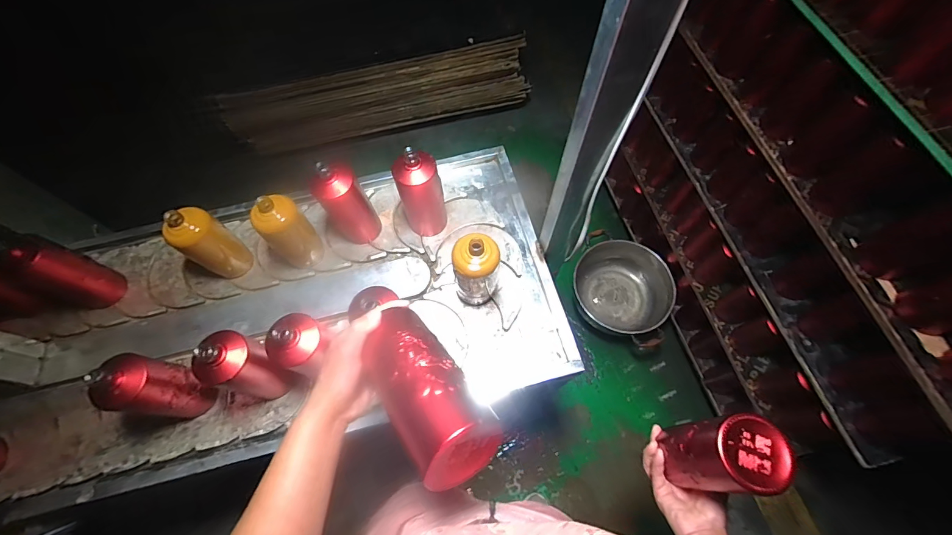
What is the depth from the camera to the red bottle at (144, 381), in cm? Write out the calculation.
Opposite edges: (85, 378), (218, 393)
Actual size across the line of sight: about 21.9 cm
Size in the image = sqrt((218 - 85)^2 + (393 - 378)^2) = 134 px
Focal length: about 400 px
Distance from the camera = focal length * actual size / size in the image = 400 * 21.9 / 134 = 65.4 cm
